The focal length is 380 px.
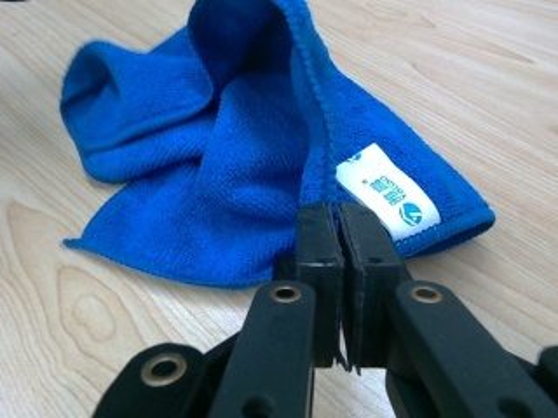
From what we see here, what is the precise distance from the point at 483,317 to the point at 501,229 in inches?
1.73

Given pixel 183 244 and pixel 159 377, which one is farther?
pixel 183 244

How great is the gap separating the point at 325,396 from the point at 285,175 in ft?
0.285

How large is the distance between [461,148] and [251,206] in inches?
4.54

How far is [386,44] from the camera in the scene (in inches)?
10.18

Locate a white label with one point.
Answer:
[384,190]

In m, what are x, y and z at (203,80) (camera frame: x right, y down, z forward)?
(-0.038, -0.065, 0.195)

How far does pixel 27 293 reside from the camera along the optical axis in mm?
167

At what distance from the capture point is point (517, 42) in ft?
0.807

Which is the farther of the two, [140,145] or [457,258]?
[140,145]

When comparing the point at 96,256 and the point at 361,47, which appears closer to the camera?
the point at 96,256

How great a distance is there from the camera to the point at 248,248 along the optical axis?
16.1 cm

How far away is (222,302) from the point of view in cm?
15.4

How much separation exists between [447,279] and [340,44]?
0.185m

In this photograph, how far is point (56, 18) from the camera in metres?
0.329

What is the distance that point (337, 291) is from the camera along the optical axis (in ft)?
0.245

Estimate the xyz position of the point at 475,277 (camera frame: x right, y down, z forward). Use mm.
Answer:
(80, 28, 149)

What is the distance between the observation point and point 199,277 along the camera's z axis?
156mm
